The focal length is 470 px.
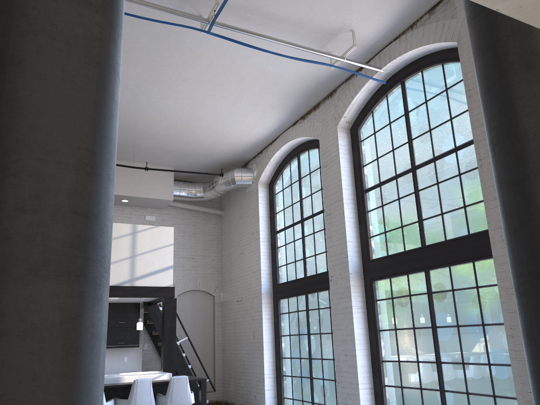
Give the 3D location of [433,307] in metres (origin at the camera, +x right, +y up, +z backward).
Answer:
(2.07, -1.24, -5.91)

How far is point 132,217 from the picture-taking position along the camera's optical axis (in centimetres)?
1113

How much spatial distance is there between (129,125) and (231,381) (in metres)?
6.02

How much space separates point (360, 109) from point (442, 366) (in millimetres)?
4026

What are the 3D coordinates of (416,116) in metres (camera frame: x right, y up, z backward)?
(2.04, 1.30, -6.50)

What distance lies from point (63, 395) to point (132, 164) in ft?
31.6

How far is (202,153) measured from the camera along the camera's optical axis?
1028 cm

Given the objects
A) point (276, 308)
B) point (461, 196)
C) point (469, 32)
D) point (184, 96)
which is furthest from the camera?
point (276, 308)

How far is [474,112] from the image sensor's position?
5.23 metres

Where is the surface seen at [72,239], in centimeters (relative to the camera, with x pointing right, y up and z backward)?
(-66, -10, -157)

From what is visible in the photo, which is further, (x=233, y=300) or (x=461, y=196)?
(x=233, y=300)

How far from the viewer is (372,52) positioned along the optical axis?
6873mm

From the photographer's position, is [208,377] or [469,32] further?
[208,377]

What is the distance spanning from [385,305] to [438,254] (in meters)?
1.28

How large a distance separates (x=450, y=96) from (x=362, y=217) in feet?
7.31

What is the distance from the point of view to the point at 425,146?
629 cm

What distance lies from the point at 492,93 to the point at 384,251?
3.78 m

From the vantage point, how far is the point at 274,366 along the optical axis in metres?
9.32

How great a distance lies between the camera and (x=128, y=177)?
34.4ft

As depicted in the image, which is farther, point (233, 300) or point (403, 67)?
point (233, 300)

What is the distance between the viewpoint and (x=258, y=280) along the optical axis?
32.2ft

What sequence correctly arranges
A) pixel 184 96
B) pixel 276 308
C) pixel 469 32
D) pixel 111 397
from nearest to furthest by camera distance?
pixel 469 32 < pixel 111 397 < pixel 184 96 < pixel 276 308

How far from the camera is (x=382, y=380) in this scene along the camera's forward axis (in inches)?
259
